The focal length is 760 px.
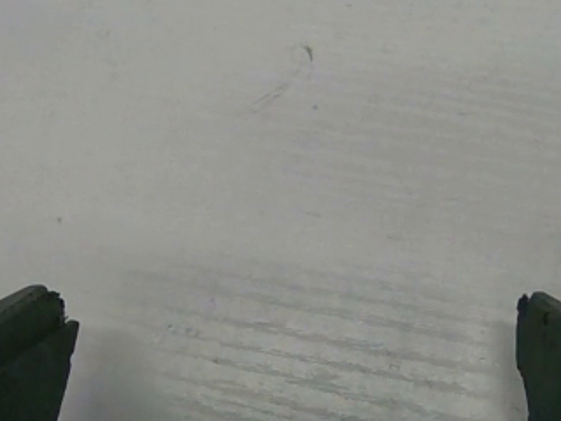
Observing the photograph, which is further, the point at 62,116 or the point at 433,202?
the point at 62,116

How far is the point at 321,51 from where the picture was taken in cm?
19.3

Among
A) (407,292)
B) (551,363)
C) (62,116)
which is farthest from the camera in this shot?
(62,116)

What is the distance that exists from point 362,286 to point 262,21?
2.95 inches

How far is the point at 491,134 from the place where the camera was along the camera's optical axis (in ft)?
0.591

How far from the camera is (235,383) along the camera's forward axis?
6.64 inches

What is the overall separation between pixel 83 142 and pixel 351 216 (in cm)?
7.0

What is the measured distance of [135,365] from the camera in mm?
173

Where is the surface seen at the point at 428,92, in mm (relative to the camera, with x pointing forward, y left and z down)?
(186, -37, -29)

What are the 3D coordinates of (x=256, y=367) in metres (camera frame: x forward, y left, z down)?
(0.169, 0.005, 0.035)

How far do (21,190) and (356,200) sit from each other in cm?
8.3

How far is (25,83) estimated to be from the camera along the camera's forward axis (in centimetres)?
20.1

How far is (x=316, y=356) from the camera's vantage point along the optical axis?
0.552 feet

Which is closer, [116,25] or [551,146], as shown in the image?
[551,146]

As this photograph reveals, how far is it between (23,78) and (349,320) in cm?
10.7

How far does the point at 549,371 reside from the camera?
0.410 ft

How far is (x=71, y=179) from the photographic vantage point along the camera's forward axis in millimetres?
190

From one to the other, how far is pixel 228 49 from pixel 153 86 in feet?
0.071

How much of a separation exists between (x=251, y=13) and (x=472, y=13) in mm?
57

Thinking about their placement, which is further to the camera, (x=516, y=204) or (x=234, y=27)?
(x=234, y=27)

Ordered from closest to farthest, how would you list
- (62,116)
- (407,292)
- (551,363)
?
(551,363), (407,292), (62,116)

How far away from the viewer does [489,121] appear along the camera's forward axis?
0.594 feet

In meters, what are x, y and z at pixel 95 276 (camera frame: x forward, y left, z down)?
(0.181, 0.043, 0.016)
